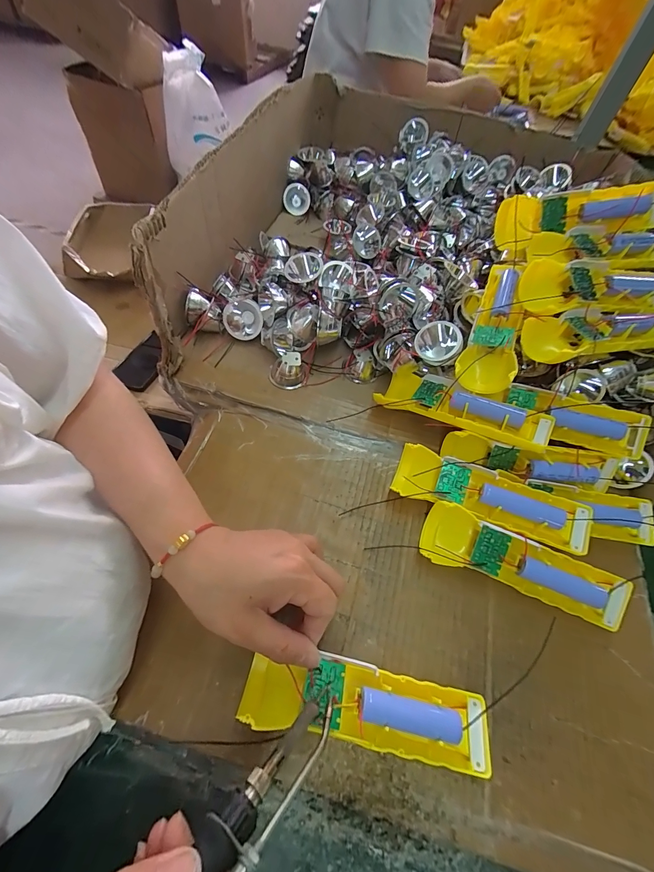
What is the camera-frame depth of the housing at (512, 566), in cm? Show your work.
Edges: (422, 525), (628, 604)
Real span across the line of sight ≈ 17.9 cm
Span in pixels = √((628 − 422)² + (604 − 525)²) = 221 px
Focal length ≈ 340 px
Distance from the camera = focal length × real span / span in pixels = 340 × 17.9 / 221 = 27.5 cm
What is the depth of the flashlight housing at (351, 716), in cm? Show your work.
Edges: (245, 683), (488, 734)
Real span across the line of sight ≈ 16.1 cm
Span in pixels = √((488 − 245)² + (734 − 683)²) = 248 px
Distance from the camera = focal length × real span / span in pixels = 340 × 16.1 / 248 = 22.1 cm
